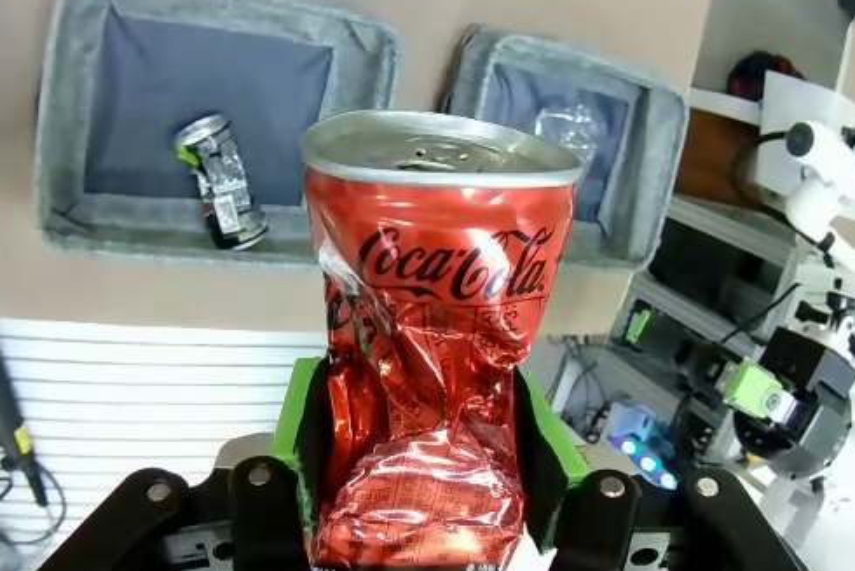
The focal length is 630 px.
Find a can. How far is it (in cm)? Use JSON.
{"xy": [205, 144], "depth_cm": 50.6}
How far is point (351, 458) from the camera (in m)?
0.125
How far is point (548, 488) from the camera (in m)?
0.113
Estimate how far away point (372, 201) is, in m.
0.108
